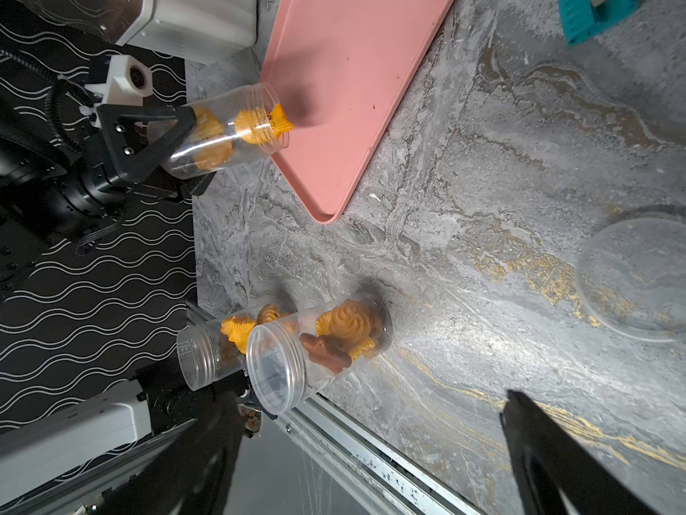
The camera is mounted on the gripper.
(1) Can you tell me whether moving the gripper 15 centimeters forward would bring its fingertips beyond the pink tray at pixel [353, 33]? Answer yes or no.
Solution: No.
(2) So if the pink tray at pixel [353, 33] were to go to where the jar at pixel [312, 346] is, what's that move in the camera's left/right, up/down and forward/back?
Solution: Left by 3.0 centimeters, down by 26.9 centimeters, back by 5.5 centimeters.
